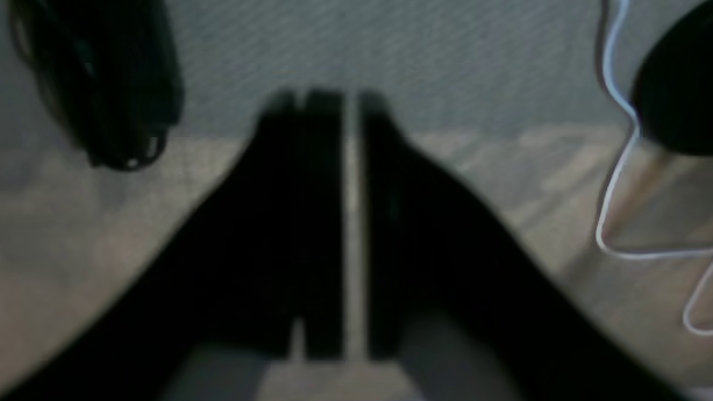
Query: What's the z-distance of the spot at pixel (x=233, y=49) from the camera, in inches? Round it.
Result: 11in
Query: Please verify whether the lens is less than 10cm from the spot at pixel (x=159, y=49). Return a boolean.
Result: false
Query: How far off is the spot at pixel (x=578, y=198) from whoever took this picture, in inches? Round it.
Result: 14in
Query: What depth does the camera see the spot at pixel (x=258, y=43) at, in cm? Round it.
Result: 28cm
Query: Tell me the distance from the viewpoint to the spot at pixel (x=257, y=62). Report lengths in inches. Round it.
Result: 11in
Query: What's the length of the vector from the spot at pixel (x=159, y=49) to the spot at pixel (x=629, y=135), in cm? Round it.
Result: 24cm
